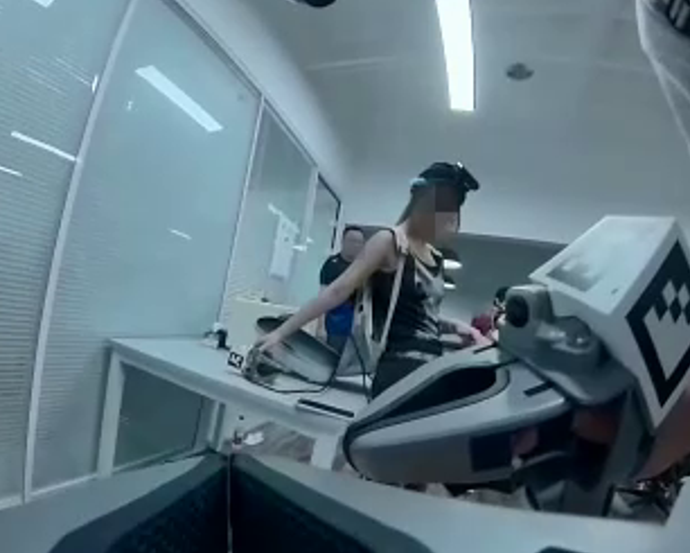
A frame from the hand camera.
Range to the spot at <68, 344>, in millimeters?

986 mm

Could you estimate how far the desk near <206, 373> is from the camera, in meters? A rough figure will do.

1.03 m

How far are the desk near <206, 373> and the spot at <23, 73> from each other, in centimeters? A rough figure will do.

120 cm

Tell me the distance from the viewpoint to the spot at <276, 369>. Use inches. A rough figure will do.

45 in

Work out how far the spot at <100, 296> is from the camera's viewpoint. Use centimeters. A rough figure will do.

111 cm

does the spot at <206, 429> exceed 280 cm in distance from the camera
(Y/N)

N

